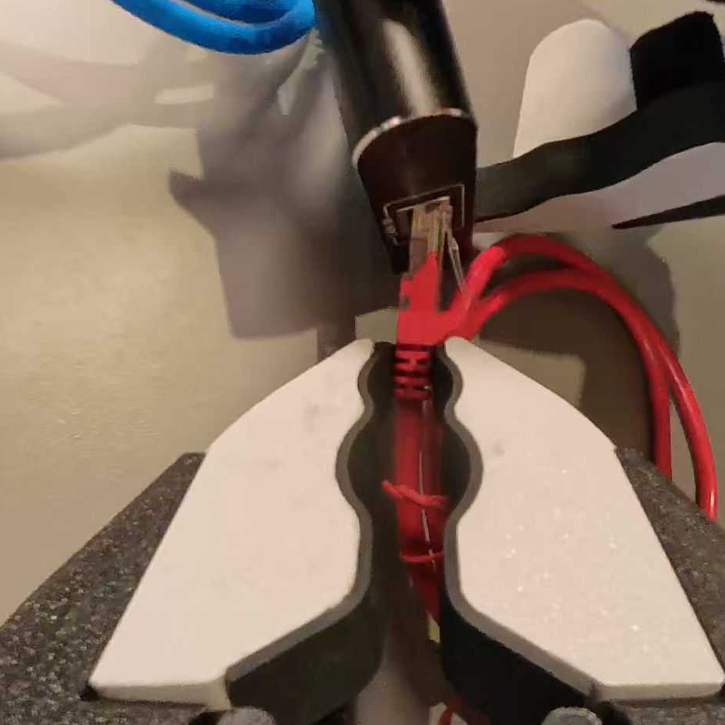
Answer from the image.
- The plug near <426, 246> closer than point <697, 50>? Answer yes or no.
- yes
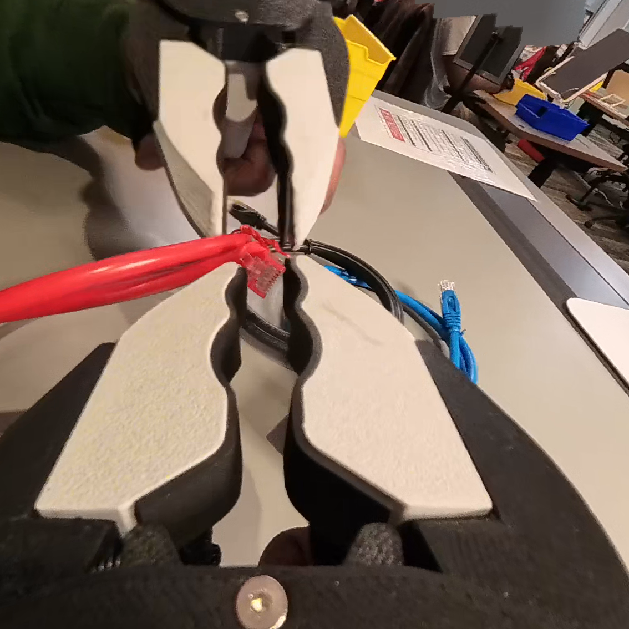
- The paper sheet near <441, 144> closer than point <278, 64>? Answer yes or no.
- no
